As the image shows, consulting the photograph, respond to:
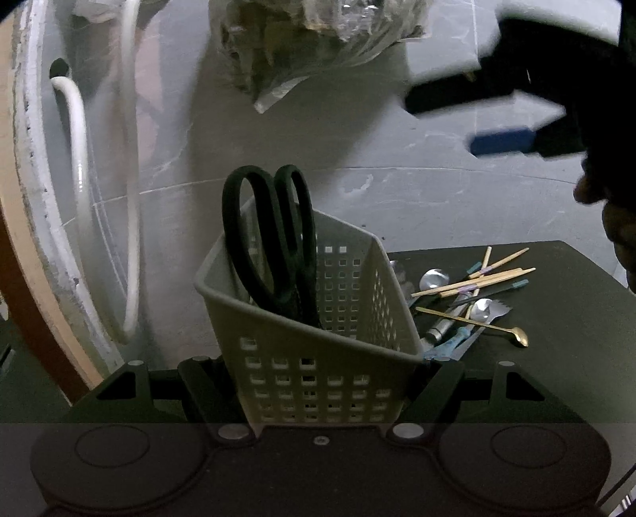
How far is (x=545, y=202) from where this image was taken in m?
0.484

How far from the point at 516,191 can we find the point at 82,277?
751mm

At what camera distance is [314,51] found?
0.692ft

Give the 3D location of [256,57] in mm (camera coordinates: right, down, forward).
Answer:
(-55, -183, 202)

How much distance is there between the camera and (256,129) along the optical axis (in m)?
0.361

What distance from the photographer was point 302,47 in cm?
20.4

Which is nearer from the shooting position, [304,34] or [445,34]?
[304,34]

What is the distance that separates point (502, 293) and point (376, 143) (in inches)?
11.08

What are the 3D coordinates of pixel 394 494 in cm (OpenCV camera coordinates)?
(1.3, 3.9, 4.0)

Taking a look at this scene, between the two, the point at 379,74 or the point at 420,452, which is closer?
the point at 420,452

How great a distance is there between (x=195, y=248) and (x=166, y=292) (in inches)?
4.18

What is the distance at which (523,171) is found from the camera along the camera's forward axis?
0.443m

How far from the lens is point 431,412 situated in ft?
0.220

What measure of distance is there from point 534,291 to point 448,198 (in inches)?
8.15

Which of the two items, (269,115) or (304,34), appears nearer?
(304,34)

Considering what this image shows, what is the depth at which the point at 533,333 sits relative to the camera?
0.972 feet

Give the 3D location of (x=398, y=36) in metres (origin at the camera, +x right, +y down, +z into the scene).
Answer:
(0.085, -0.259, 0.244)

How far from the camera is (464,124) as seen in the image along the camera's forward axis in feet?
1.282

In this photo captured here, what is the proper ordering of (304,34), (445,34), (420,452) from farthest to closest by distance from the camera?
(445,34), (304,34), (420,452)

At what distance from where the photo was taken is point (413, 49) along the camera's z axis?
324mm

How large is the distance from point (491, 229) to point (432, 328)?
0.319 meters

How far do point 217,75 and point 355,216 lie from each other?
290mm

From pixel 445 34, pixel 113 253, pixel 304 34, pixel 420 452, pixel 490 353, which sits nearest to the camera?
pixel 420 452
